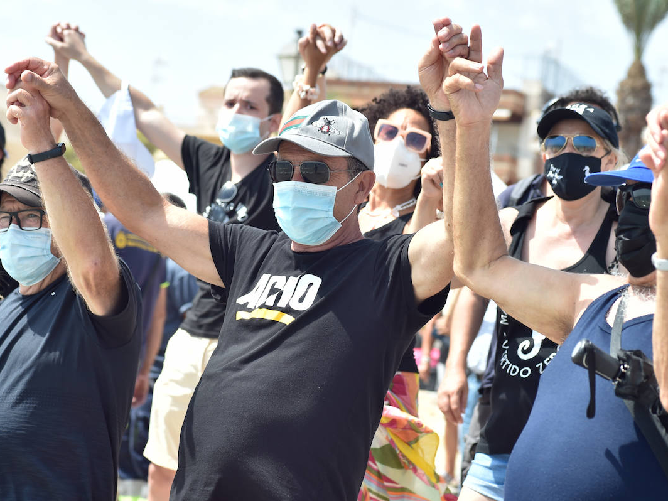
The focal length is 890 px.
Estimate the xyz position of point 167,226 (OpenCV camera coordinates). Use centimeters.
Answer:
(-62, -9, 329)

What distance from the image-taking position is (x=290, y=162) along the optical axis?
10.6 ft

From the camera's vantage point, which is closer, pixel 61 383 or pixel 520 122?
pixel 61 383

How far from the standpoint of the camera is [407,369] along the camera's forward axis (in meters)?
4.28

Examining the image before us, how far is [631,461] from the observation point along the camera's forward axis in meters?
2.33

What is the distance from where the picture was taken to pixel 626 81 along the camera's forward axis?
24.9m

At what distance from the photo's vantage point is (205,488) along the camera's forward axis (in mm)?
2824

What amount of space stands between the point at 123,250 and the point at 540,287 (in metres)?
4.46

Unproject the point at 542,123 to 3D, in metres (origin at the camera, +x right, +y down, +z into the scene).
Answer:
(0.96, -0.58, 4.10)

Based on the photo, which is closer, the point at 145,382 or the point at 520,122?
the point at 145,382

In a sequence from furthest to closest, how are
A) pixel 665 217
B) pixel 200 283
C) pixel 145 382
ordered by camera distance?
pixel 145 382, pixel 200 283, pixel 665 217

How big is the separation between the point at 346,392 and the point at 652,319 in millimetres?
953

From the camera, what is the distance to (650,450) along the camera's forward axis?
2.33 metres

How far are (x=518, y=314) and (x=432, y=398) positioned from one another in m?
7.16

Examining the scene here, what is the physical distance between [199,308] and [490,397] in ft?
5.45

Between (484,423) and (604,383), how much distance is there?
203 centimetres

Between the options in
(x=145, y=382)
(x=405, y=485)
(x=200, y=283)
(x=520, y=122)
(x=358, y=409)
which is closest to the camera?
(x=358, y=409)

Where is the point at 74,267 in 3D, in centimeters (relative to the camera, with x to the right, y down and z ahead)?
(-94, 6, 320)

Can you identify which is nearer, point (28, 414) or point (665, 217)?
point (665, 217)

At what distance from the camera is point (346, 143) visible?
3.21m

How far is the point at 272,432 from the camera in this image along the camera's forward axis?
2787 mm

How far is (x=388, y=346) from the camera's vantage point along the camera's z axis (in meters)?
2.93

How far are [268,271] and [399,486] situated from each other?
1.28m
